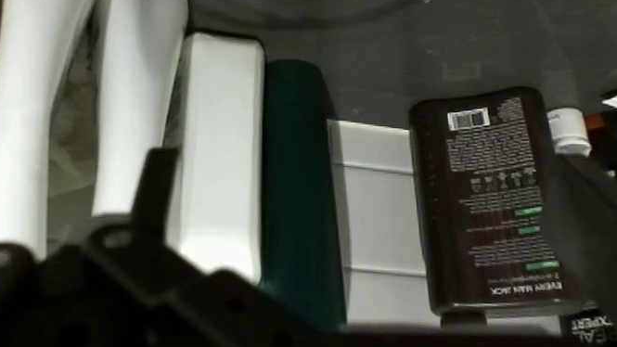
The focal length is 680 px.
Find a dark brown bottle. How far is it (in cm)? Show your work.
Position in the image: (486, 209)
Endpoints: (480, 95), (511, 312)
Size in pixels = sqrt((511 - 480)**2 + (312 - 95)**2) = 219 px
Real size ~ 13.4 cm
Distance = focal length * real size / size in pixels = 680 * 13.4 / 219 = 41.6 cm
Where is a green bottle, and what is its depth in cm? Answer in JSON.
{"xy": [300, 181], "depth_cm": 37.5}
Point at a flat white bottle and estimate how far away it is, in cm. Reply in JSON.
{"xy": [221, 143], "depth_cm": 35.9}
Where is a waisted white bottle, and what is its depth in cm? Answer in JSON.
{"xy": [141, 70], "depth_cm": 32.0}
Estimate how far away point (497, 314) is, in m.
0.40
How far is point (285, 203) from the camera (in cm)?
36.9
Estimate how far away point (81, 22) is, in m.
0.30
